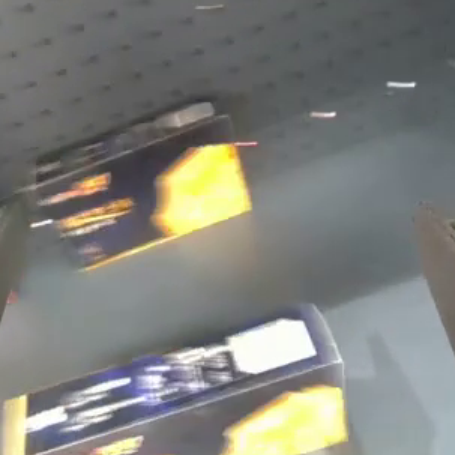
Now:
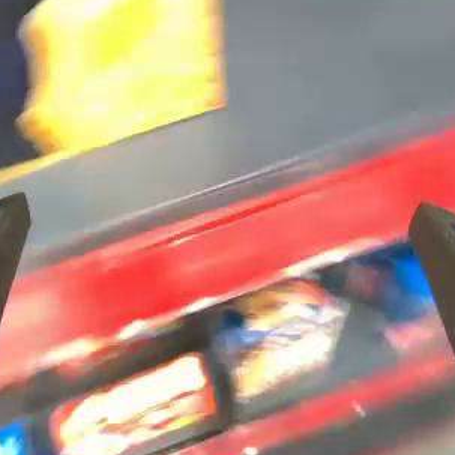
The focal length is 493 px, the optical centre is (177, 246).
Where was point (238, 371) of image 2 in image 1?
out of view
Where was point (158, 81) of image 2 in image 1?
[295, 438]
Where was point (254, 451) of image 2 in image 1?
out of view
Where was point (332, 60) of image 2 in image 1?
[430, 399]
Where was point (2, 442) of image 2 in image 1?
out of view
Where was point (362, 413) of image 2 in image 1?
out of view
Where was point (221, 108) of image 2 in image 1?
[341, 442]
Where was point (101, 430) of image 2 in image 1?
out of view
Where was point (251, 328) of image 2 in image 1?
out of view
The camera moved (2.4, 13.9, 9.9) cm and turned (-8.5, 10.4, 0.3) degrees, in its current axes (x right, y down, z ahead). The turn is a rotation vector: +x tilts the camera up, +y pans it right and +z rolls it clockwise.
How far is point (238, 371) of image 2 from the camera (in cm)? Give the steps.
In image 1: out of view, so can't triangulate
Depth ≈ 45.3 cm
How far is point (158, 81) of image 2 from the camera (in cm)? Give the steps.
In image 1: (295, 438)
Lens distortion: small
Corrected for the turn = (295, 438) rotated by (8.5, -10.4, -0.3) degrees = (201, 354)
Shift in y = 354 − 81 = 273 px
Pixels from centre = 354 − 246 = 108 px
Depth = (focal length × move down − pixels from centre × move ahead) ÷ shift = (493 × 13.9 − 108 × 9.9) ÷ 273 = (6852.7 − 1069.2) ÷ 273 = 5783.5 ÷ 273 = 21.2 cm
